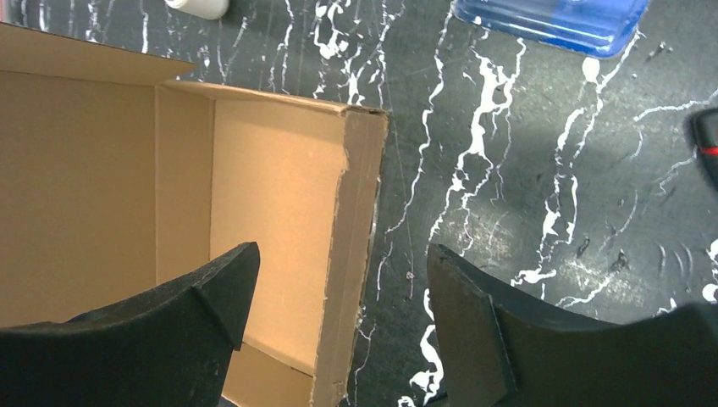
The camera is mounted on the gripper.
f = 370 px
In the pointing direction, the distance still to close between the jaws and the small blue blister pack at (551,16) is 145 millimetres.
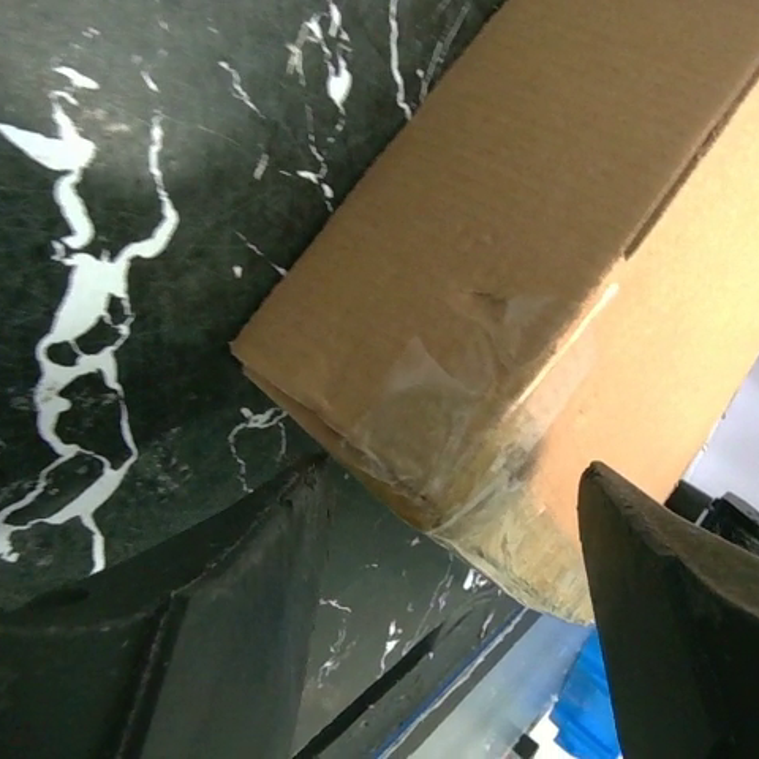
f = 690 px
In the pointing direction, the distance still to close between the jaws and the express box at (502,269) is 22 millimetres.
